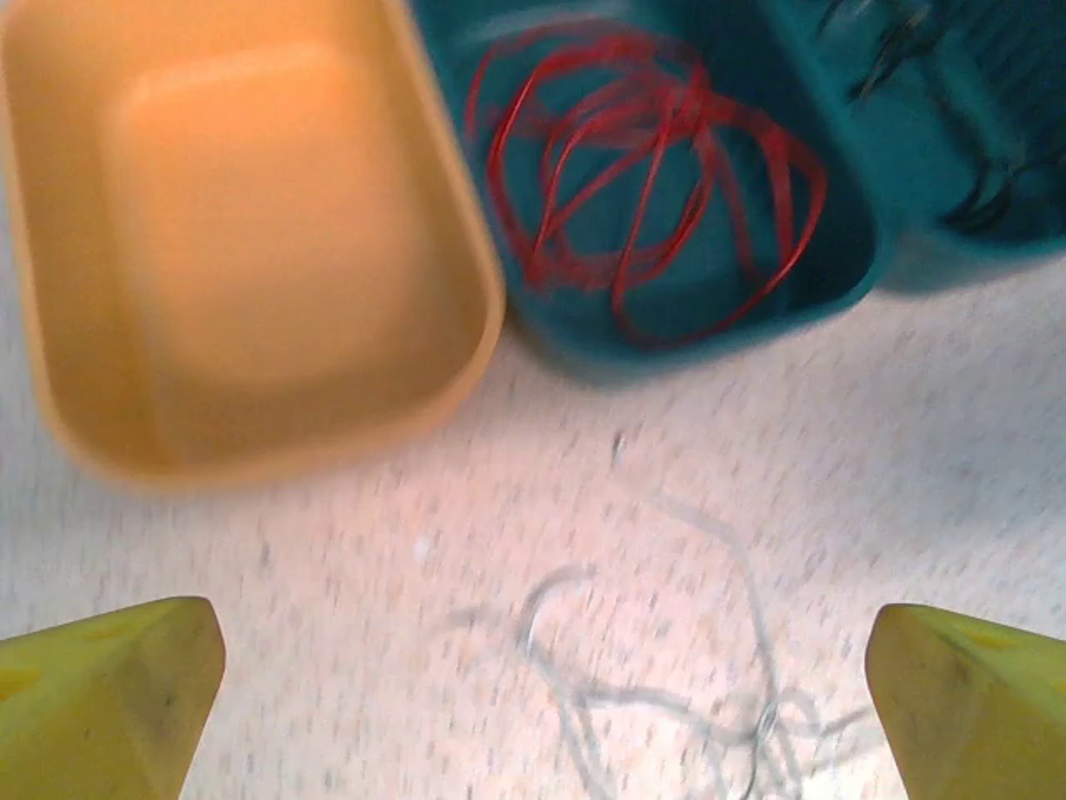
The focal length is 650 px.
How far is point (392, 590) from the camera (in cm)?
26.8
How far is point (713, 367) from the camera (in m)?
0.311
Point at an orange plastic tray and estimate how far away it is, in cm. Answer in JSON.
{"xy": [264, 284], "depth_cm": 30.1}
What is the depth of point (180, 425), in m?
0.276
